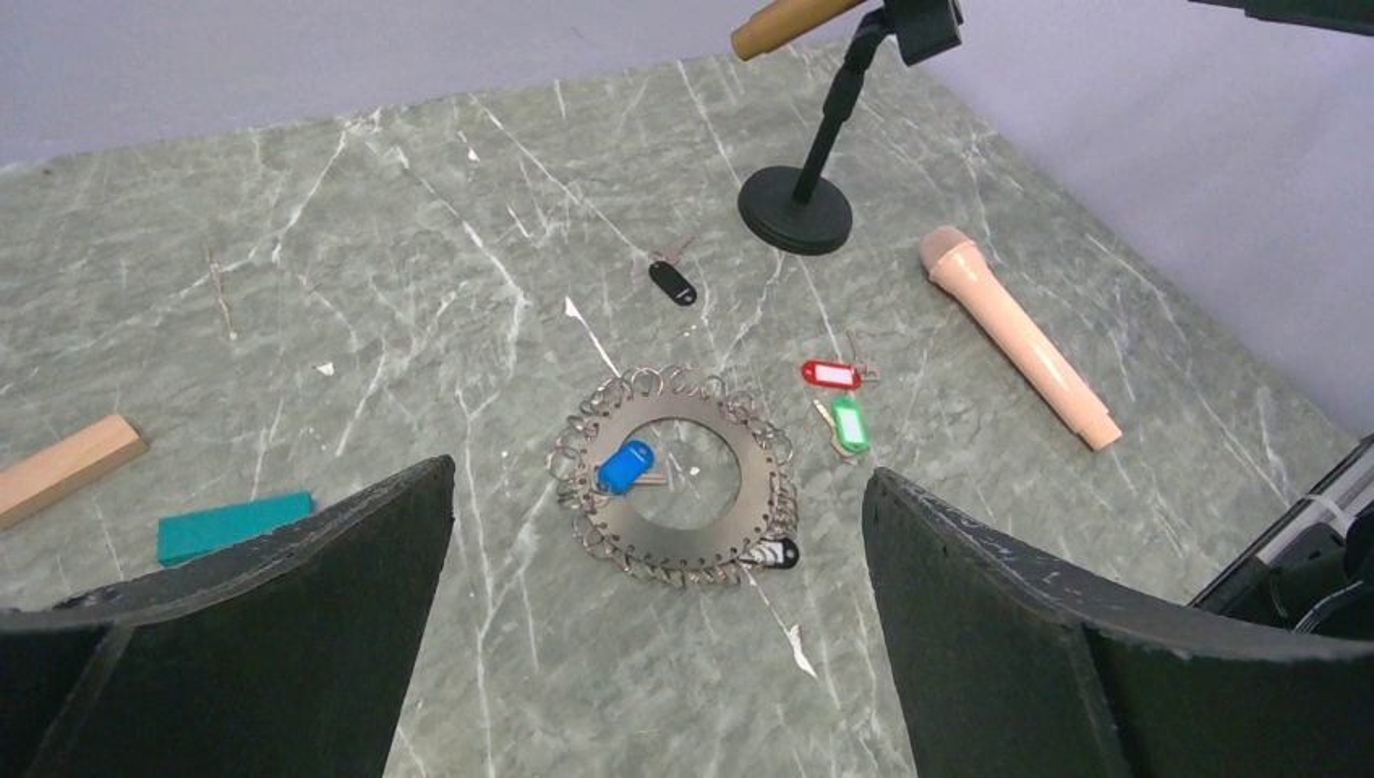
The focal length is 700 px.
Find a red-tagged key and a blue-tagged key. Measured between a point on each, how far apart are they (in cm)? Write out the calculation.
Red-tagged key: pixel (827, 373), depth ≈ 55.6 cm
Blue-tagged key: pixel (627, 465), depth ≈ 46.5 cm
Difference in the image plane ≈ 16.3 cm
Depth difference = 55.6 - 46.5 = 9.1 cm
Straight-line distance = sqrt(difference in the image plane^2 + depth difference^2) = sqrt(16.3^2 + 9.1^2) = 18.7 cm
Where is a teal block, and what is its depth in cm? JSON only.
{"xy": [193, 534], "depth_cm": 38.4}
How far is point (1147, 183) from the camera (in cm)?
75.5
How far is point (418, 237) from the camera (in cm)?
55.7
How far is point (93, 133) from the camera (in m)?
0.537
